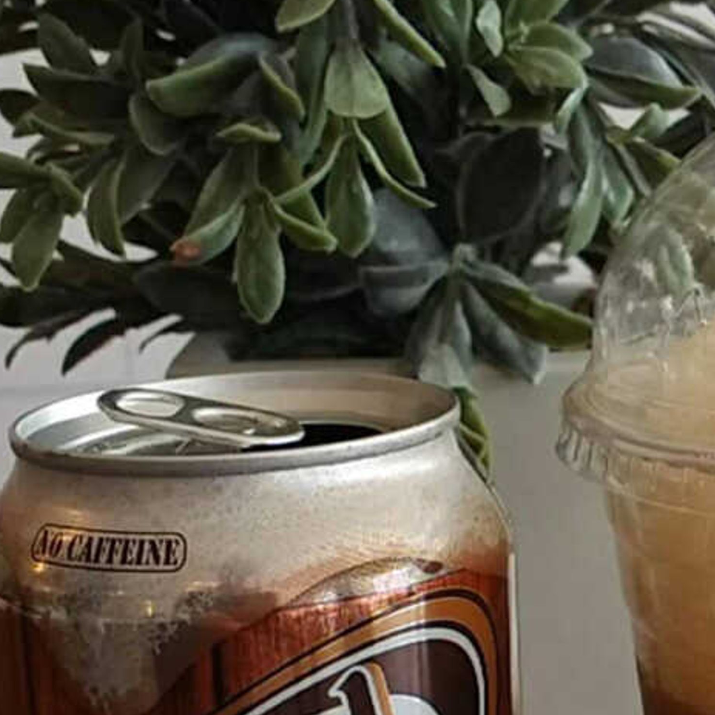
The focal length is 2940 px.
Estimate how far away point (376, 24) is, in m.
0.437
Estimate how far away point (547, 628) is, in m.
0.466
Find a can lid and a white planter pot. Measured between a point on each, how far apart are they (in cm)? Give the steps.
Can lid: at (236, 423), depth ≈ 36.2 cm
White planter pot: at (555, 621), depth ≈ 46.5 cm
Offset in the image plane ≈ 4.5 cm
Depth offset = 46.5 - 36.2 = 10.3 cm
Straight-line distance = √(offset in the image plane² + depth offset²) = √(4.5² + 10.3²) = 11.2 cm
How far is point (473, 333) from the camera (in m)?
0.456
